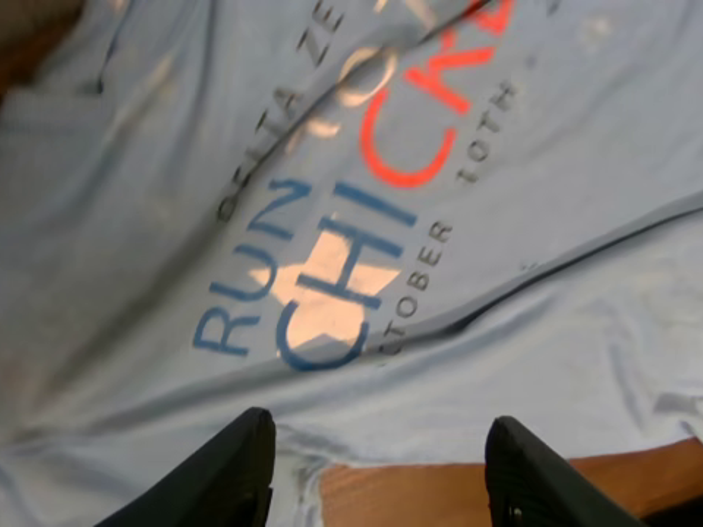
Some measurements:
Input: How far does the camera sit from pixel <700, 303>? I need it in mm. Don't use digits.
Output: three hundred ninety millimetres
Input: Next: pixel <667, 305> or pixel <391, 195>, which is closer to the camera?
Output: pixel <391, 195>
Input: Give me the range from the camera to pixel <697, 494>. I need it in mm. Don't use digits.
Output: four hundred ninety-seven millimetres
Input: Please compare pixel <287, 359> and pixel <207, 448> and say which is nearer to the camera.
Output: pixel <207, 448>
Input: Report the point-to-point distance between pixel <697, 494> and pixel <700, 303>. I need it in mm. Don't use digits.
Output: two hundred fifty-nine millimetres
